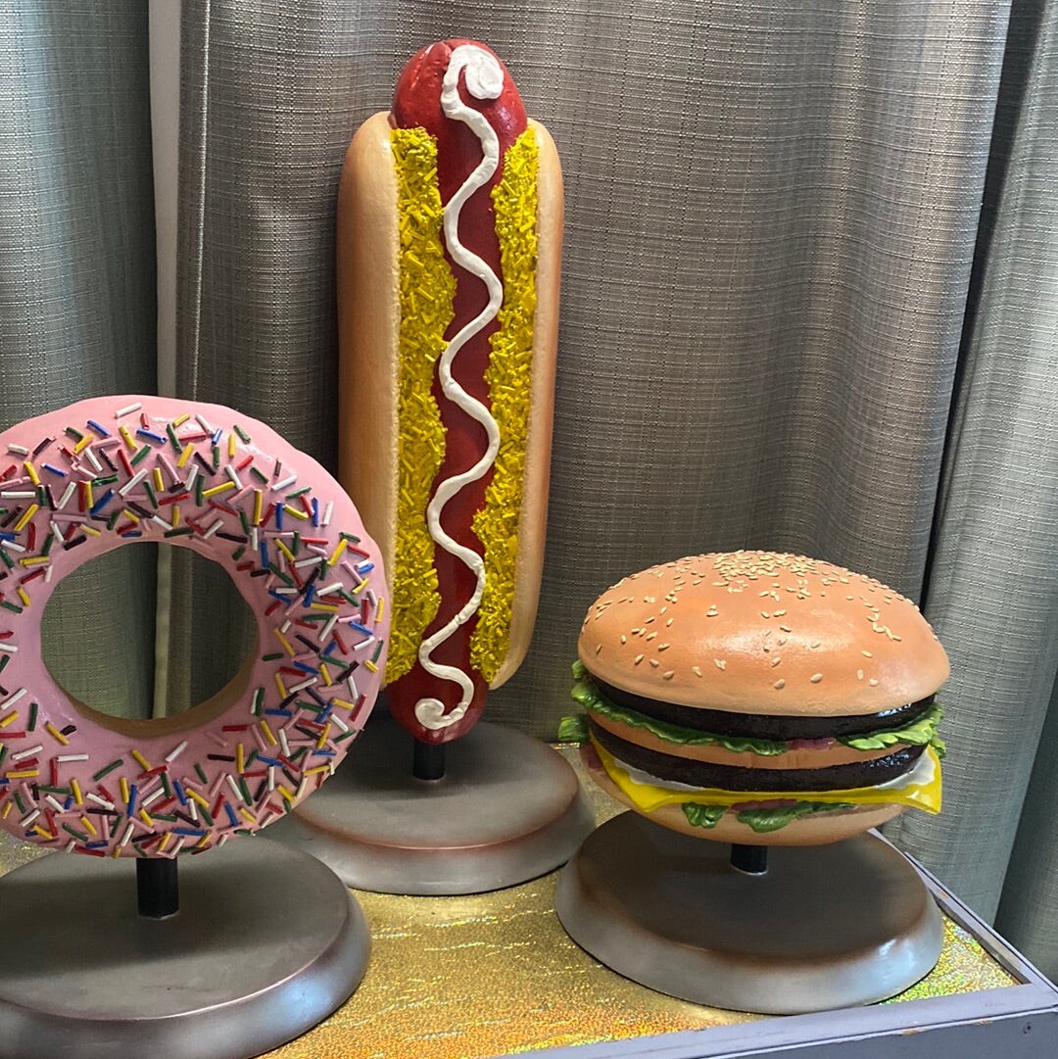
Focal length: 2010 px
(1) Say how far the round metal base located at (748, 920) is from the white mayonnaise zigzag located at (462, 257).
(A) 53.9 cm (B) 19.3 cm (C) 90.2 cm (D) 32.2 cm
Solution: (A)
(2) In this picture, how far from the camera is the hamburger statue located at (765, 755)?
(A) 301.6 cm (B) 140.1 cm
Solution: (B)
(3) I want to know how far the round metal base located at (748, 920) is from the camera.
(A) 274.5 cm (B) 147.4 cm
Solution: (B)
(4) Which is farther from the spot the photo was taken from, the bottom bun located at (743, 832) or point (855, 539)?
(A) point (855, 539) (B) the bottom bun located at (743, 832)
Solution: (A)
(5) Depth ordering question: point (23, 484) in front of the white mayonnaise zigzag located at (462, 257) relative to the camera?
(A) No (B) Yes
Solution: (B)
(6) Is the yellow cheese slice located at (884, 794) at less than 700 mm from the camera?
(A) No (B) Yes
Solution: (A)
